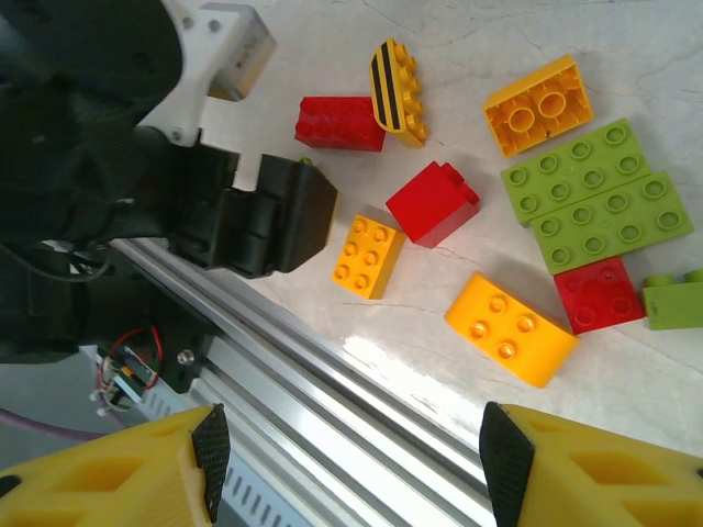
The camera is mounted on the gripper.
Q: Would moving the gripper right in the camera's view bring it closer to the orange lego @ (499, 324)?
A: yes
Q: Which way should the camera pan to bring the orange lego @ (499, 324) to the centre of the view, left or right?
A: right
